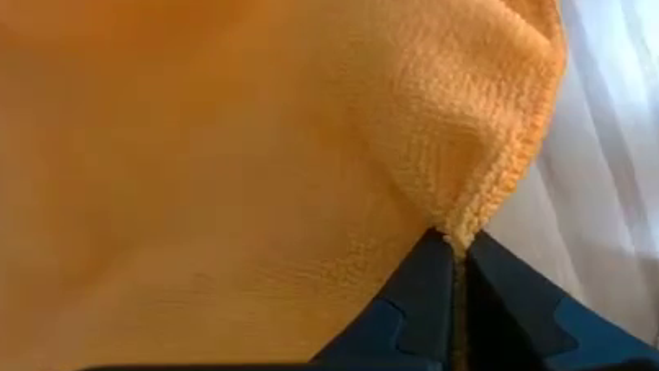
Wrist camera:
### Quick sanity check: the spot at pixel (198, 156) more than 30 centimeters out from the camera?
no

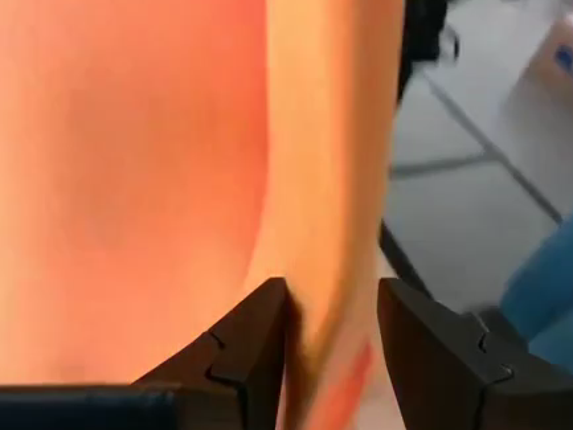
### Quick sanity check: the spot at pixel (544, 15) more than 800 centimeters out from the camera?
no

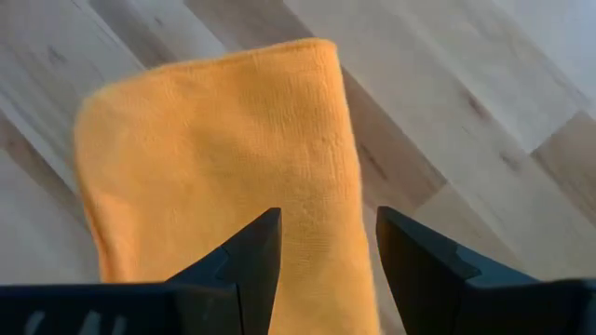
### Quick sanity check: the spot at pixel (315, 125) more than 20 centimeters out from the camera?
no

